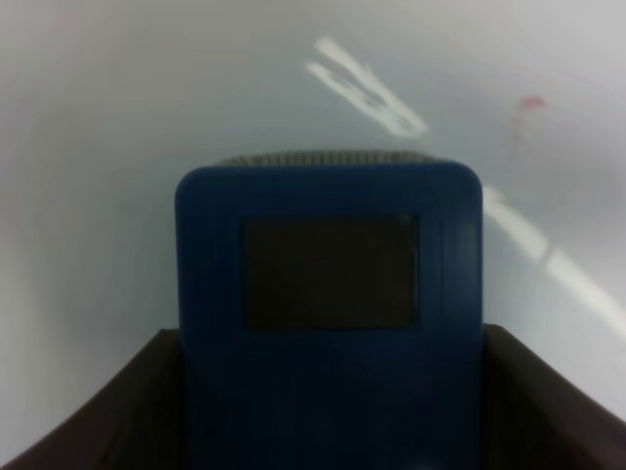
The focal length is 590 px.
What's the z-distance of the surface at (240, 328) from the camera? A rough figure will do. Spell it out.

One hundred four millimetres

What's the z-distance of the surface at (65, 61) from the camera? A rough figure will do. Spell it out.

One hundred twenty-six millimetres

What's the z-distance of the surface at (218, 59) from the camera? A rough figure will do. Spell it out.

One hundred twenty-five millimetres

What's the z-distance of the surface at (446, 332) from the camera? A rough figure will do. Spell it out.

One hundred four millimetres

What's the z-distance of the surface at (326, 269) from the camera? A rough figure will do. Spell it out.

One hundred four millimetres

